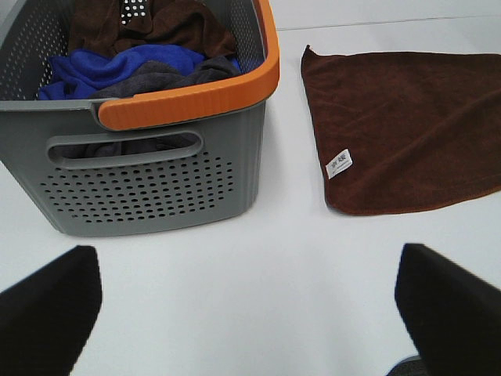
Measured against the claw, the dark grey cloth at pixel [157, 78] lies left.
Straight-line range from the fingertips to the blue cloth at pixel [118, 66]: 40.2 centimeters.
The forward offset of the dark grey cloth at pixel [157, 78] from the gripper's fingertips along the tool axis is 36.8 centimeters.
